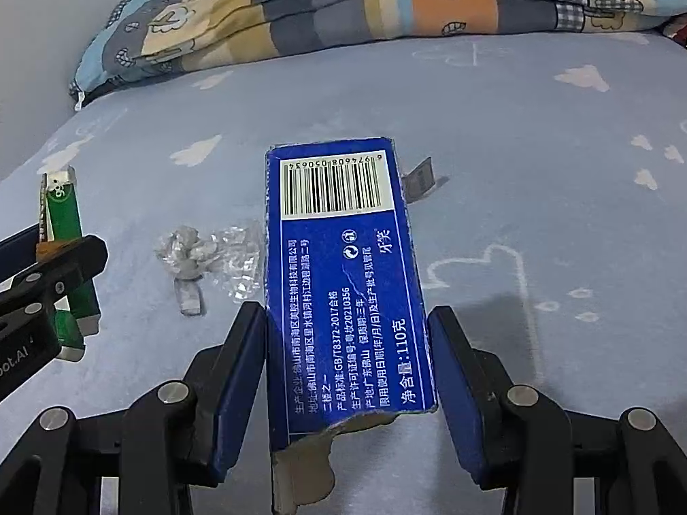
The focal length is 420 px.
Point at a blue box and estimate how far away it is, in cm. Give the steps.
Position in the image: (342, 284)
Edges: (266, 300), (418, 284)
Apparent span = sqrt((418 - 266)^2 + (300 - 284)^2) = 153 px
True span: about 4.2 cm
Distance = focal length * true span / apparent span = 420 * 4.2 / 153 = 11.5 cm
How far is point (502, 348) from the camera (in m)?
0.25
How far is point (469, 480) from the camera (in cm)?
18.9
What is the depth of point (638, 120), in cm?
42.9
